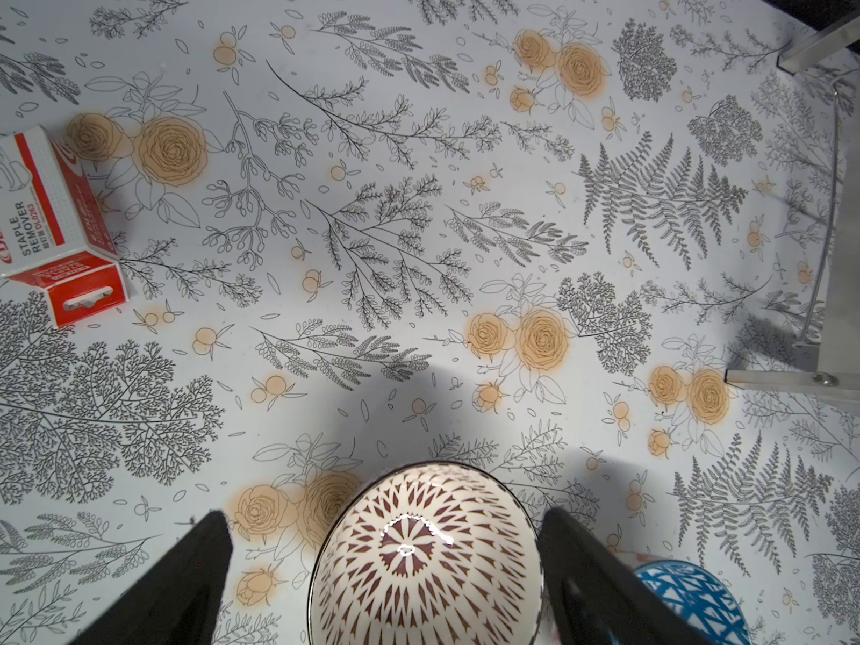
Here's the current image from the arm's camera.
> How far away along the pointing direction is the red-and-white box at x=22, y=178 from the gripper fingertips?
around 118 mm
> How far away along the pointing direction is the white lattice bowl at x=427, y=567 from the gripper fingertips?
around 66 mm
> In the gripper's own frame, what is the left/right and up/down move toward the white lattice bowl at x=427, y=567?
27 mm to the right, then 129 mm down
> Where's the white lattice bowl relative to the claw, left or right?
right
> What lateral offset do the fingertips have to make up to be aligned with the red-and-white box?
169 mm to the left
